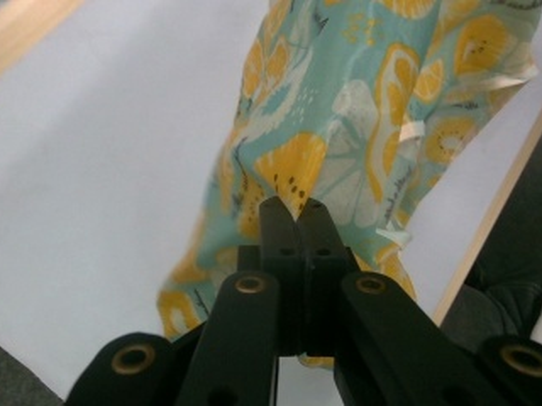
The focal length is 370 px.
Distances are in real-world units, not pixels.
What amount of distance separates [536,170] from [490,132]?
16.1cm

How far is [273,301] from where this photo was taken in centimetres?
6.7

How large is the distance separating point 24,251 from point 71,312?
7.2 centimetres

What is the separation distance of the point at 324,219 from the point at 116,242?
29.7 centimetres

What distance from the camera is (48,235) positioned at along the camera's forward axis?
1.098 ft

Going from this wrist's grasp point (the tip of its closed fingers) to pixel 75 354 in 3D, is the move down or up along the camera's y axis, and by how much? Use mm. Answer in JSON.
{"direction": "down", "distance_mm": 127}

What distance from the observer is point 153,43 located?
0.398m

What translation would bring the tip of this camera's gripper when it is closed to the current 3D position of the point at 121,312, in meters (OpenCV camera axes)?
(-0.142, 0.093, 0.217)

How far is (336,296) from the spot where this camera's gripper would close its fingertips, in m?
0.039

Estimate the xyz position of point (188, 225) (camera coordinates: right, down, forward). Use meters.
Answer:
(-0.081, 0.023, 0.360)

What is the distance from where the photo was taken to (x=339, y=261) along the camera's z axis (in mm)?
79

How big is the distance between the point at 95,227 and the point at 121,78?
161 millimetres

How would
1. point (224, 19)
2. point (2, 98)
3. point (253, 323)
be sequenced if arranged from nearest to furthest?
1. point (253, 323)
2. point (2, 98)
3. point (224, 19)

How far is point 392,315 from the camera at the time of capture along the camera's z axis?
6.4 cm

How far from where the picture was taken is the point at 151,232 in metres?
0.352

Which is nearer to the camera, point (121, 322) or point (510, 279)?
point (121, 322)

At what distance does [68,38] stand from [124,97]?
0.092 metres

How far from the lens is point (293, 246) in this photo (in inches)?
3.36

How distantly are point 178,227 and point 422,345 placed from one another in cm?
32.1

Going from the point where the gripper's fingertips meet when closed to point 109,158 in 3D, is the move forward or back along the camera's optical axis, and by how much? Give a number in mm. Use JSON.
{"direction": "forward", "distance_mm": 247}

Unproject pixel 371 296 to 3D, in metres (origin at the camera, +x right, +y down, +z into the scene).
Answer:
(0.019, 0.018, 0.069)

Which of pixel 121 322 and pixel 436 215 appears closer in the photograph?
pixel 121 322

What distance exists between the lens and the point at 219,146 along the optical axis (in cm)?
38.3

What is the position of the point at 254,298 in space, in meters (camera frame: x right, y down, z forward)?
(-0.003, 0.018, 0.068)

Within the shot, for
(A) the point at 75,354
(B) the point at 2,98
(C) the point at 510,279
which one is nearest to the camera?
(A) the point at 75,354

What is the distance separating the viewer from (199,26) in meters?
0.412

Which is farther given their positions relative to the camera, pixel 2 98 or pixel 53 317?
pixel 2 98
